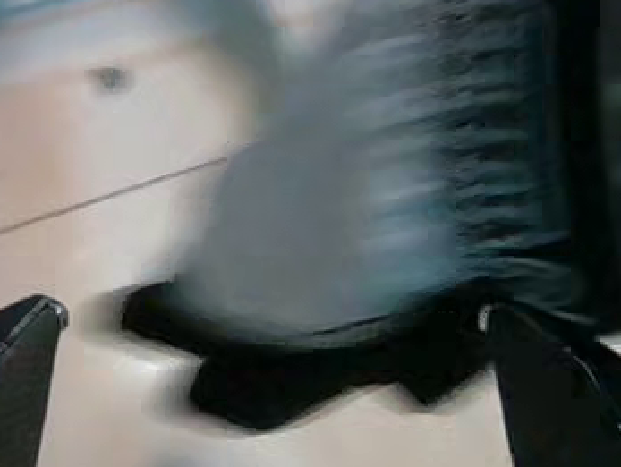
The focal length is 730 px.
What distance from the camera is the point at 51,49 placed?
832mm

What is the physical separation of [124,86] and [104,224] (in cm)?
17.3

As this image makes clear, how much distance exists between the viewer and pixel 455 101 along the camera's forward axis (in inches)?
3.94

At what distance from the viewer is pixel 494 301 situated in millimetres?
110

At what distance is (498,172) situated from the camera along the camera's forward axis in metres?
0.101

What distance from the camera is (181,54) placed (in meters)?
0.867

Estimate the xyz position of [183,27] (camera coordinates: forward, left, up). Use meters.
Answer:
(0.880, 0.158, 0.256)

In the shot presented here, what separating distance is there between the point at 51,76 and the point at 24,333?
0.806m

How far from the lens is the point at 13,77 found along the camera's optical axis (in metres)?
0.812

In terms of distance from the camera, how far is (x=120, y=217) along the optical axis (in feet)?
2.593

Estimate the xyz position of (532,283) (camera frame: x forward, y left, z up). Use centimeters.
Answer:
(10.9, -3.2, -0.7)

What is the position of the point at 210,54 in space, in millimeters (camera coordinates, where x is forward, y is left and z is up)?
(876, 123, 220)

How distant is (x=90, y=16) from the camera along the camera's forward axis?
857mm

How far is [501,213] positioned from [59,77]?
80.9cm

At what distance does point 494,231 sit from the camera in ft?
0.347
